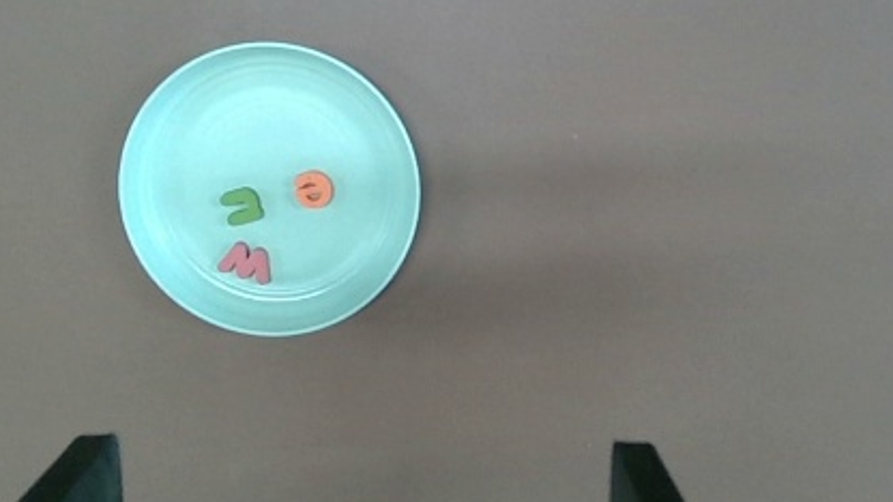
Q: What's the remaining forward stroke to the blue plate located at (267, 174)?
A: 40.6 cm in the pointing direction.
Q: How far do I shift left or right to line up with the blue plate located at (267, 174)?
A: 9.5 cm left, roughly.
